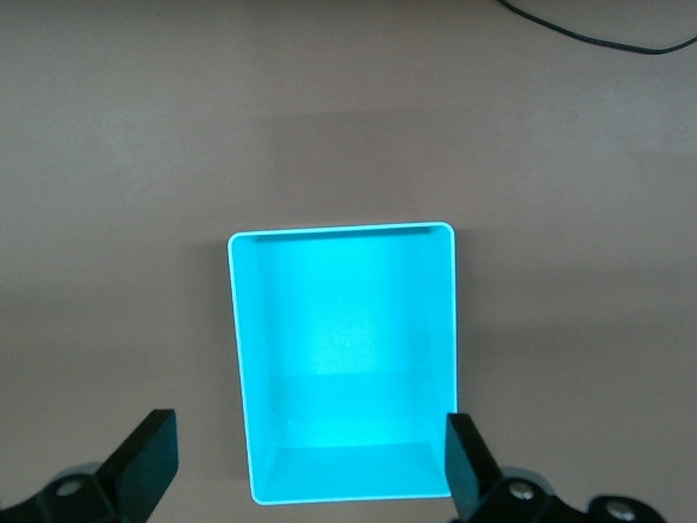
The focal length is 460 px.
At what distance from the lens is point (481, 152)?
1.830ft

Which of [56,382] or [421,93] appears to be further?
[56,382]

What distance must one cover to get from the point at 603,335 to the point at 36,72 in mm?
781

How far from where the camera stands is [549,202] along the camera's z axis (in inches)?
22.30

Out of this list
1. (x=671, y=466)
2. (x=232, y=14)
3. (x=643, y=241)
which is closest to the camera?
(x=232, y=14)

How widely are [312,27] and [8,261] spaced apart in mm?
484

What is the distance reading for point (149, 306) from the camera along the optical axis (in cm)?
58.9

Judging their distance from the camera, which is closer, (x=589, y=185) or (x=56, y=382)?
(x=589, y=185)

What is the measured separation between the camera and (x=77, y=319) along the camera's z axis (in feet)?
1.942

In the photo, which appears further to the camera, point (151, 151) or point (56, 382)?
point (56, 382)

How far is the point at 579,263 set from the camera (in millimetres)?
577

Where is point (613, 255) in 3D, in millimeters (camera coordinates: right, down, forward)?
(333, -8, 575)

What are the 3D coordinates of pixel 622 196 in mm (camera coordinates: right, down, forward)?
(340, -81, 565)

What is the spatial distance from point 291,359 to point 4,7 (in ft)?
1.799

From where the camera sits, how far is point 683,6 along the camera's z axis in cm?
53.2

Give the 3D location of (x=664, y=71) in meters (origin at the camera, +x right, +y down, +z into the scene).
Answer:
(0.378, -0.227, 0.543)

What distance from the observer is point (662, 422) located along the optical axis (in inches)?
23.87

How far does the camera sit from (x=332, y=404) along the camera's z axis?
600mm

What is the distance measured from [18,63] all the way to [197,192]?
0.264 metres

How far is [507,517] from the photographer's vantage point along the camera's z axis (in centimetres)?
9.6

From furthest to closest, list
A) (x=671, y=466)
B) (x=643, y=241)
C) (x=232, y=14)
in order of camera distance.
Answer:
1. (x=671, y=466)
2. (x=643, y=241)
3. (x=232, y=14)

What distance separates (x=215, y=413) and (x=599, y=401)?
50.7cm

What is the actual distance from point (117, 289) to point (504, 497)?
0.586m
